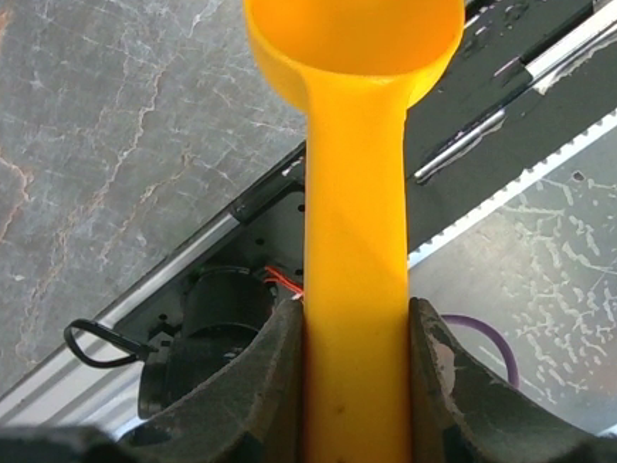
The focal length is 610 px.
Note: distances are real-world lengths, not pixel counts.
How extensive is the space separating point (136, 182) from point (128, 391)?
20.9 centimetres

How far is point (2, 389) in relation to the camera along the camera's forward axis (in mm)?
518

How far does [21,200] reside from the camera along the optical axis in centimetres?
40.8

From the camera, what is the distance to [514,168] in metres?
0.409

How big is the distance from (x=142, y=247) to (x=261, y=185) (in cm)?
9.7

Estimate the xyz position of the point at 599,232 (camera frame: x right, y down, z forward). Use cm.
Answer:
(22.2, 0.1, 44.9)

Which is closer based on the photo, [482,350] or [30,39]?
[30,39]

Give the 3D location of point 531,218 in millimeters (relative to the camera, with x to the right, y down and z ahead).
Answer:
(164, -10, 437)

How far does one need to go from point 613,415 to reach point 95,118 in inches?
21.97

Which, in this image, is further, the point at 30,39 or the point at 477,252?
the point at 477,252

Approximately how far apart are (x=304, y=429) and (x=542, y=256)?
1.266ft

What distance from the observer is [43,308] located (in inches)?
18.38

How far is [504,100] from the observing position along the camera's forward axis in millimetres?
379

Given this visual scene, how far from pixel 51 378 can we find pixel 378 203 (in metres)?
0.452

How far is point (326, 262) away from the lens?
0.132 m

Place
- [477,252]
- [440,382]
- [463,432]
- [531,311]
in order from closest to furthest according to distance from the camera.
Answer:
1. [463,432]
2. [440,382]
3. [477,252]
4. [531,311]

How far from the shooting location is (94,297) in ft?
1.519

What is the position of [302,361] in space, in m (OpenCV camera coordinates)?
(-0.001, 0.026, 0.123)

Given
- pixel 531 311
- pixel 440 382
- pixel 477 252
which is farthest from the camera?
pixel 531 311

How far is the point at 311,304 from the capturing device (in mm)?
129

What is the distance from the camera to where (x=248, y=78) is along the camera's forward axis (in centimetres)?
36.5

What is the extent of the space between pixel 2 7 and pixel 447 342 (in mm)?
321

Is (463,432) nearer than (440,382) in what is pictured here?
Yes
